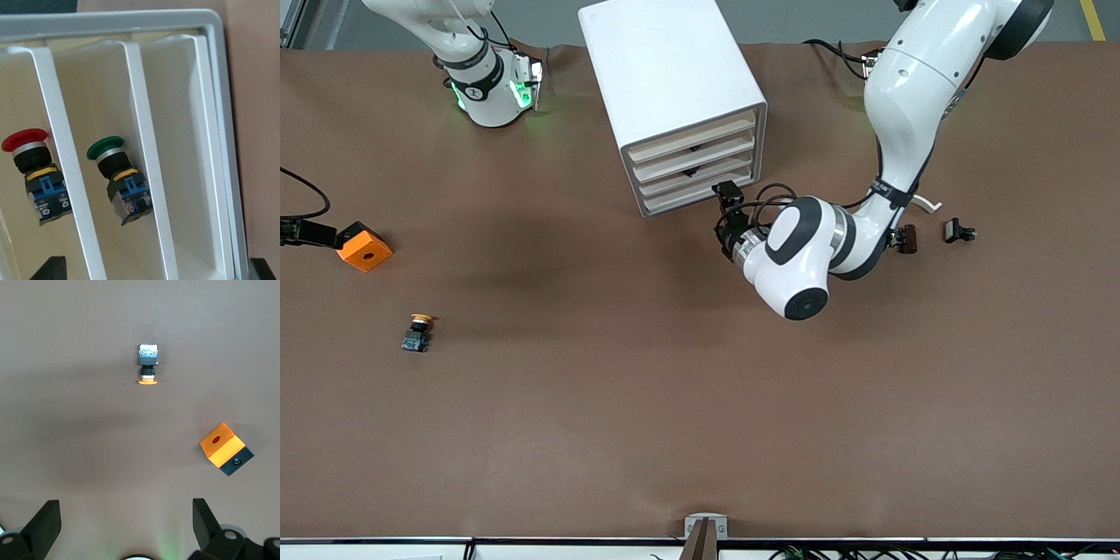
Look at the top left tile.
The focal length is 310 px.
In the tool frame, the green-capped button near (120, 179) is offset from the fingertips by 4.1 centimetres to the left, 3.3 centimetres up and 11.4 centimetres forward.
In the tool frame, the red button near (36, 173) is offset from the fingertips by 10.8 centimetres to the left, 4.1 centimetres up and 9.8 centimetres forward.
